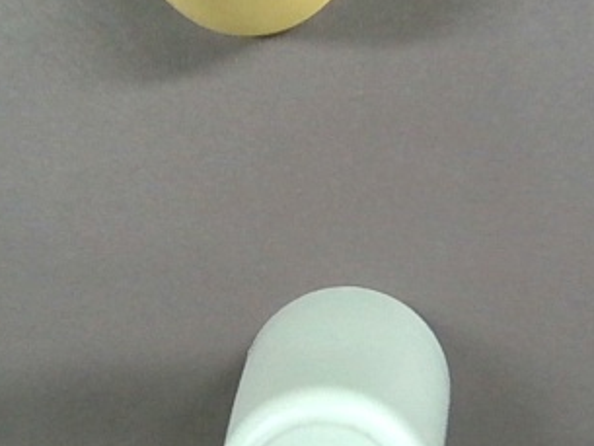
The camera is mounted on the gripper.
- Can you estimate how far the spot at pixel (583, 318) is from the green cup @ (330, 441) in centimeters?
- About 12 cm.
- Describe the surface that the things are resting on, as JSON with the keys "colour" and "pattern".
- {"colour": "grey", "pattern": "plain"}
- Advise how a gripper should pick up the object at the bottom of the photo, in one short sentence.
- Grip it gently on opposite sides of its smooth, curved wall and lift it straight up.
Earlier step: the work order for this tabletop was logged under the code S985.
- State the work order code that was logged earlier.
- S985
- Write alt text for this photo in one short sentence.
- A pale, rounded, cup-like object and part of a yellow object with a curved edge sit on a plain grey surface.
